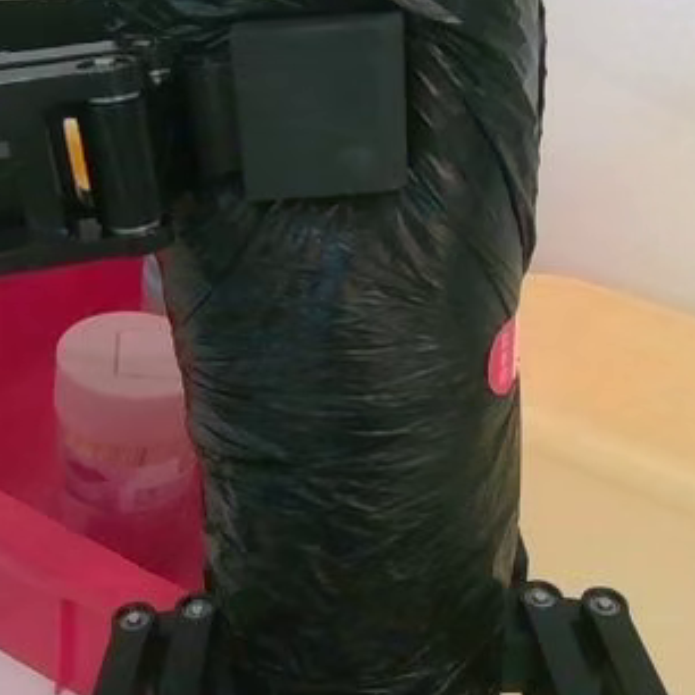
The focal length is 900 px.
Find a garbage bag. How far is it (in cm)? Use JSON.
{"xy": [344, 328], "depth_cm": 11.3}
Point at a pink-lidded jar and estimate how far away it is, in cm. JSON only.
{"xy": [130, 469], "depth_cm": 28.8}
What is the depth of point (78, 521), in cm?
30.1
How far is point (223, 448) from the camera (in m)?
0.129
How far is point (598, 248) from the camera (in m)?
0.432
